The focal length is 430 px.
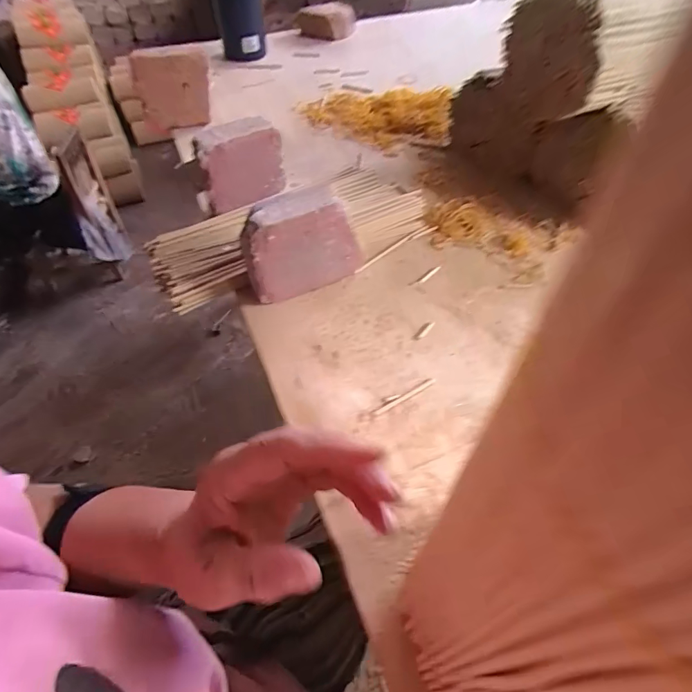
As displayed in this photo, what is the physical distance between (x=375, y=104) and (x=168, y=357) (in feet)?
3.429

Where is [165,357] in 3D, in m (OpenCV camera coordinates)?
(-0.604, 0.038, 1.451)

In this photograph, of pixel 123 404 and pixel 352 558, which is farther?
pixel 123 404

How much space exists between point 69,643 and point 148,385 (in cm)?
131.5

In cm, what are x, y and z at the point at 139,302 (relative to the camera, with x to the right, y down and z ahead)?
(-72.9, -15.5, 153.3)

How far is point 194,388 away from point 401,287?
42.87 inches

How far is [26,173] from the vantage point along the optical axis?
1.306m

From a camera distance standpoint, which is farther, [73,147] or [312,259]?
[73,147]

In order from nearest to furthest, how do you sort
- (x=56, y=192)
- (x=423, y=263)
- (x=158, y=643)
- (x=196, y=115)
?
1. (x=158, y=643)
2. (x=423, y=263)
3. (x=196, y=115)
4. (x=56, y=192)

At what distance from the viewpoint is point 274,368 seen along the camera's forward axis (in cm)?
40.7

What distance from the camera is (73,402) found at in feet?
4.683

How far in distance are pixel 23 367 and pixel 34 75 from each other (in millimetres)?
1621

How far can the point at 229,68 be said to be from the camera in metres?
0.938

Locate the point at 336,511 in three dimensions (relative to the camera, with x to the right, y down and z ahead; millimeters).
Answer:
(-7, 121, 319)

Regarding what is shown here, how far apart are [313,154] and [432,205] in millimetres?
266

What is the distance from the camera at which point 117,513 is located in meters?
0.289

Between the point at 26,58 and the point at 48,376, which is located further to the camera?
the point at 26,58

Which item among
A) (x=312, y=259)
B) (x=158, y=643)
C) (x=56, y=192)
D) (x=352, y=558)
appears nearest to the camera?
(x=158, y=643)

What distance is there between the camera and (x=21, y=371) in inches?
55.44

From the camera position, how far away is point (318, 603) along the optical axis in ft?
1.636

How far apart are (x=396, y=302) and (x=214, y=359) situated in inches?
42.01

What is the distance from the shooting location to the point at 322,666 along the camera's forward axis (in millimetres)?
446

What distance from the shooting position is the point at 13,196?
1.324m
